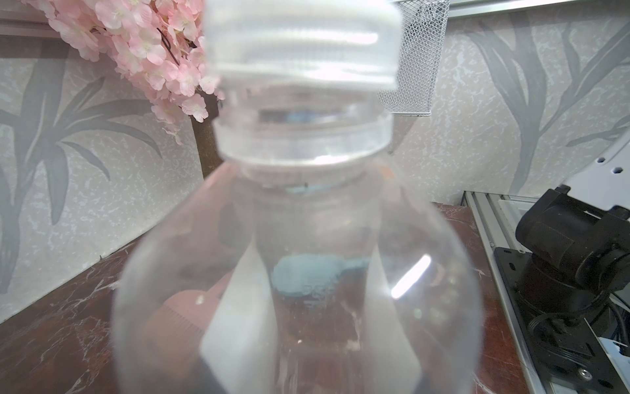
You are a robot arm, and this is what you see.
The distance between the lens and the spot at (524,80) is 447 millimeters.
The spot at (106,226) appears at a camera distance of 492 millimeters.
Looking at the spot at (189,72) and the spot at (436,204), what sits nearer the lens is the spot at (189,72).
